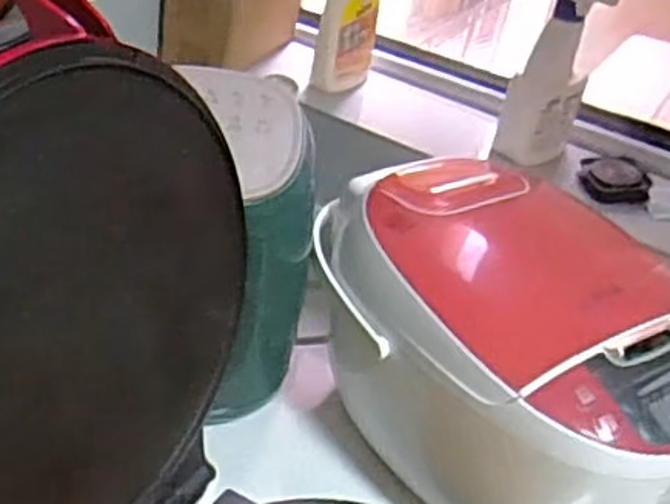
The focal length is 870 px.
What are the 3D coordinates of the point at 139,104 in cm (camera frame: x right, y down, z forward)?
(-12.8, -9.7, 55.6)

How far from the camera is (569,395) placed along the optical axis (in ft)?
2.150

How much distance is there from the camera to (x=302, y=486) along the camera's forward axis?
793 millimetres

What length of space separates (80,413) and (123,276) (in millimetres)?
96

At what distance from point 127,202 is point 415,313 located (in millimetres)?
253

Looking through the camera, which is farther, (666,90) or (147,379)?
(666,90)

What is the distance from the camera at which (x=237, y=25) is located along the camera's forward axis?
3.314 feet

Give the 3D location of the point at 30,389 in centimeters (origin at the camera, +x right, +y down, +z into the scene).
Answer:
(-19.3, 8.7, 54.4)

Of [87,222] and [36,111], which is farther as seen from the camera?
[87,222]

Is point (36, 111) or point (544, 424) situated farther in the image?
point (544, 424)

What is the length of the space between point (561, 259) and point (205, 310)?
0.350 meters

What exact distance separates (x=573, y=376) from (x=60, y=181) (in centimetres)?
38.7

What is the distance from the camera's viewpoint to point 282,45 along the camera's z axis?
113.5 cm

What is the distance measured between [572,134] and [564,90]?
0.331 feet

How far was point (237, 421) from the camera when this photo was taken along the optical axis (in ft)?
2.856

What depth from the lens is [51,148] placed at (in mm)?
510

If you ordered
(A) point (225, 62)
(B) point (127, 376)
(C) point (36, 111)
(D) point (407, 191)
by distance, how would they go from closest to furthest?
(C) point (36, 111) < (B) point (127, 376) < (D) point (407, 191) < (A) point (225, 62)

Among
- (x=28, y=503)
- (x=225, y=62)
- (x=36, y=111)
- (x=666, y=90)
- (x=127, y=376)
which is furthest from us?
(x=666, y=90)

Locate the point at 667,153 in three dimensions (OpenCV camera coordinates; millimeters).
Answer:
(358, -111, 1016)

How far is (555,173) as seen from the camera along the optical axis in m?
1.015

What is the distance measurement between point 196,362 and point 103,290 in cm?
11.0

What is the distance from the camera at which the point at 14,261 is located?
20.16 inches

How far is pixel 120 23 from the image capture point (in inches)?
39.82
